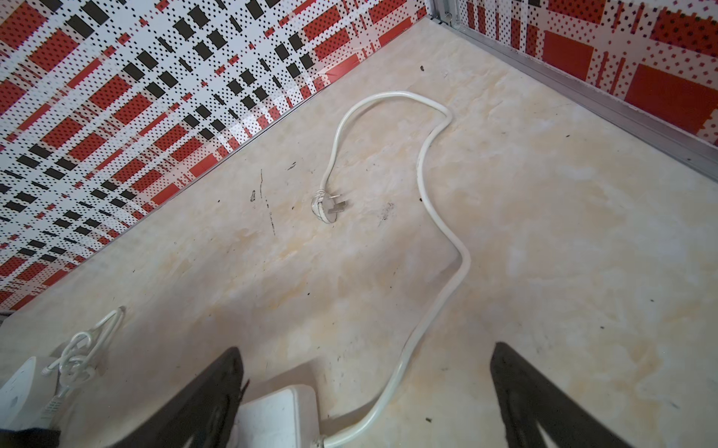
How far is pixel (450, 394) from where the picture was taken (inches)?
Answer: around 6.8 in
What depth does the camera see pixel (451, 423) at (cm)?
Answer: around 16.6 cm
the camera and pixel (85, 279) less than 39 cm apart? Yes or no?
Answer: no
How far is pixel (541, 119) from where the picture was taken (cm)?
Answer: around 24.5 cm
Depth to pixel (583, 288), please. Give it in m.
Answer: around 0.170 m
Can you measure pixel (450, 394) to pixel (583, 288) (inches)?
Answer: around 4.4 in
